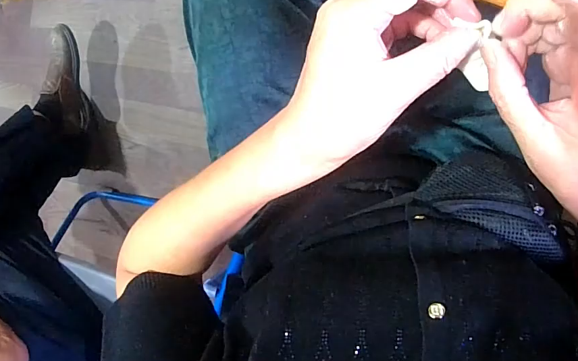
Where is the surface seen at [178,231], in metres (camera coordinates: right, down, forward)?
(-0.082, 0.037, 0.298)

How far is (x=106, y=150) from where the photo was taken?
105.3cm

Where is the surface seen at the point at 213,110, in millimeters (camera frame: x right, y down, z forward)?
(-79, -72, 424)

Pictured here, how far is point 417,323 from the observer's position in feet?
0.791

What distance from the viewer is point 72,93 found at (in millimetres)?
896

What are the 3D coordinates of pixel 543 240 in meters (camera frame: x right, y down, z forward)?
(0.219, 0.050, 0.307)

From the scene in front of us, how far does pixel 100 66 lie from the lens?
1039mm

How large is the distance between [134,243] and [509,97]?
0.296 meters

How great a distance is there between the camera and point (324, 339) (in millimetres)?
242

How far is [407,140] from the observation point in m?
0.413

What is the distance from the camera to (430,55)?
19.3 cm

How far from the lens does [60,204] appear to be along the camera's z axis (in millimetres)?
1163

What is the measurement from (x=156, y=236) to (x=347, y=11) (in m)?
0.220

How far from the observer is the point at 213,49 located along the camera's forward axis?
1.282 ft
